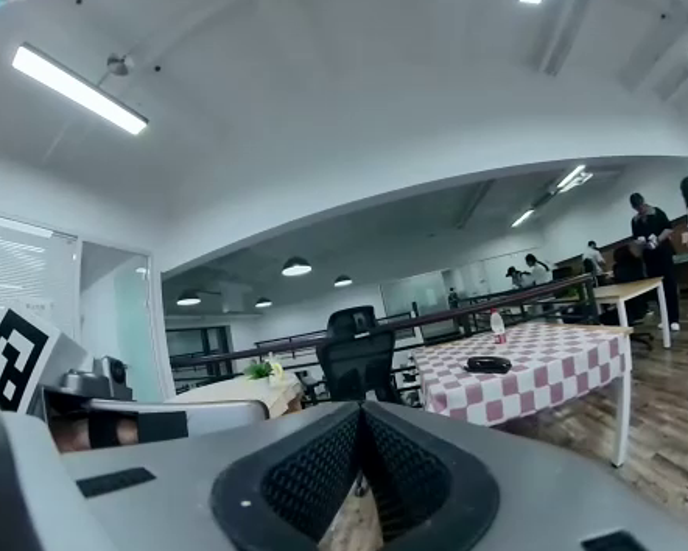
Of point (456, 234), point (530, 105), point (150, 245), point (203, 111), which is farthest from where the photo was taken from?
point (456, 234)

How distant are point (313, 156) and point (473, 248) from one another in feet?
16.119

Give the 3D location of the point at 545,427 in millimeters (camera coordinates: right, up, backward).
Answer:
(1440, -1084, -1149)

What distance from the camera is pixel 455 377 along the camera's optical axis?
0.879 m

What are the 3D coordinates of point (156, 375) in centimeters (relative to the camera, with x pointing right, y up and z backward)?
(-224.3, -115.2, -225.1)

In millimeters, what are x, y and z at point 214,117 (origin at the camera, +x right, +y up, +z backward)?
(-1528, 1847, -2299)

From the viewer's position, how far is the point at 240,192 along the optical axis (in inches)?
98.05

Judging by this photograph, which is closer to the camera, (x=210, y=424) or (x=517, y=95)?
(x=210, y=424)

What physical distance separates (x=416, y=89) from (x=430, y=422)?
299.2 cm

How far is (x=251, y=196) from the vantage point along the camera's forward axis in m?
2.442

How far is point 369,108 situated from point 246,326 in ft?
19.719

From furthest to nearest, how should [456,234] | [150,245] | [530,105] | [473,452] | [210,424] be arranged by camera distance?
[456,234], [150,245], [530,105], [210,424], [473,452]

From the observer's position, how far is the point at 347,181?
217.1 cm

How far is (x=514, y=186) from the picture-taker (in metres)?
4.267

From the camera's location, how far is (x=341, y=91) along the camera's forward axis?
7.432 feet

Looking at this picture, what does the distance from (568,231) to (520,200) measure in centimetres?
138.2

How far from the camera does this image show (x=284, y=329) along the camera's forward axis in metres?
6.220

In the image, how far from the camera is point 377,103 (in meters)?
2.187

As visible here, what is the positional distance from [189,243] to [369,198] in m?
2.210

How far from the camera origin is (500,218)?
17.727ft

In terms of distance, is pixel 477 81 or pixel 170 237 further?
pixel 170 237

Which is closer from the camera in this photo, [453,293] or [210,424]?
[210,424]

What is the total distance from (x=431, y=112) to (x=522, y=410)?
2602 mm
